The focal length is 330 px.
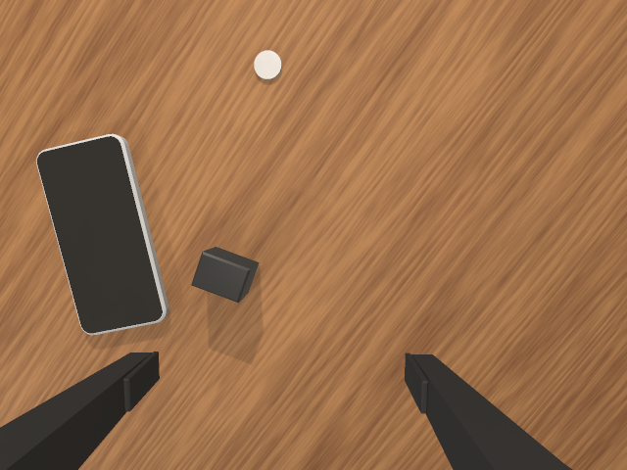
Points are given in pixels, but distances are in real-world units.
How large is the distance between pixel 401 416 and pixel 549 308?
134 mm

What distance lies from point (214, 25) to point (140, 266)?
18.0 cm

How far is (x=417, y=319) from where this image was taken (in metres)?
0.245

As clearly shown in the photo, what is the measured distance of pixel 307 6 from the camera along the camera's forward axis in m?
0.230

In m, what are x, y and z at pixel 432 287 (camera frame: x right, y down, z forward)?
(0.087, 0.038, 0.243)

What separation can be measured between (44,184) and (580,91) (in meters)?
0.383

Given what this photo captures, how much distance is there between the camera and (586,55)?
0.736 feet

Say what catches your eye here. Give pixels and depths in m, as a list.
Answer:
- coin [267,65]: 0.233 m
- block [224,273]: 0.219 m
- phone [103,234]: 0.243 m

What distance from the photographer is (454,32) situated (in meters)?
0.227

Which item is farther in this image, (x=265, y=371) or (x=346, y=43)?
(x=265, y=371)

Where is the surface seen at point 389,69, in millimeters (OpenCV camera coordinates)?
(53, -116, 231)

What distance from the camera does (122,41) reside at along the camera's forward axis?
238 mm

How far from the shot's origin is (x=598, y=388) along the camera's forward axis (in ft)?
0.797

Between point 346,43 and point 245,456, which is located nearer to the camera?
point 346,43

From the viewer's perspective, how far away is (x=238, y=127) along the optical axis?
24.0cm

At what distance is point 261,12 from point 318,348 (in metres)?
0.245

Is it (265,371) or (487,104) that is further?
(265,371)

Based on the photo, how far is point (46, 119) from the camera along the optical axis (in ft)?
0.807
